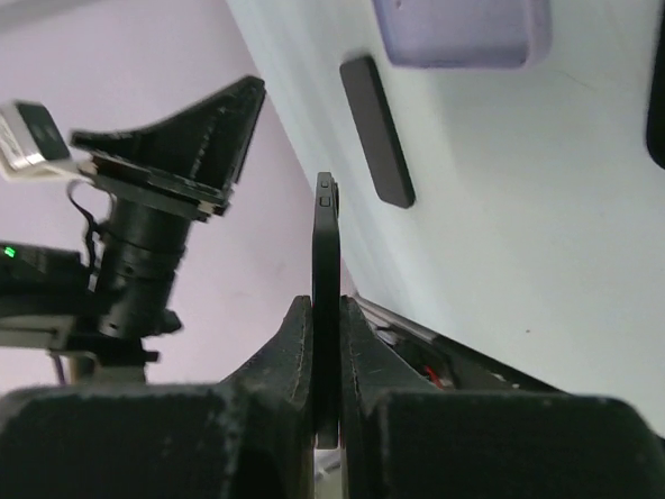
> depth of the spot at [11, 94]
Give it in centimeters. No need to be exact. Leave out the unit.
75
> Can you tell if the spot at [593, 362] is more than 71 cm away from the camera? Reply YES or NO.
NO
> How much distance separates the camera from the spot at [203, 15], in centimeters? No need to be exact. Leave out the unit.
82
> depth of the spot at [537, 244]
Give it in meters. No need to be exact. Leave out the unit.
0.29
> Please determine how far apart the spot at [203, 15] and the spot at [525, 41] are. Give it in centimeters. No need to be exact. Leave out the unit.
77
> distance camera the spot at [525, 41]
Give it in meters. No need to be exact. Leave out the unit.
0.23
